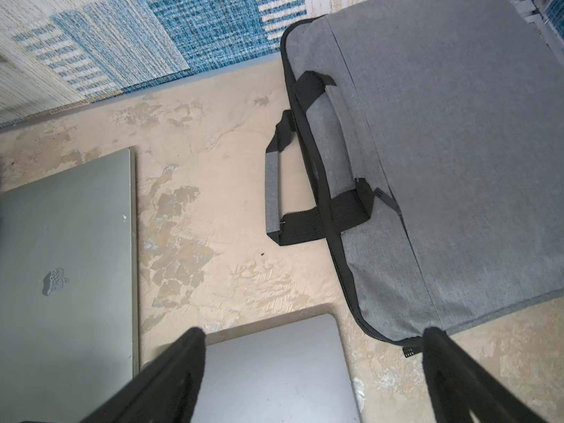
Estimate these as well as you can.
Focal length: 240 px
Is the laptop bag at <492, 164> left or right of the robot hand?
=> right
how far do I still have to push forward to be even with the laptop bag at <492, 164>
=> ~18.1 centimeters
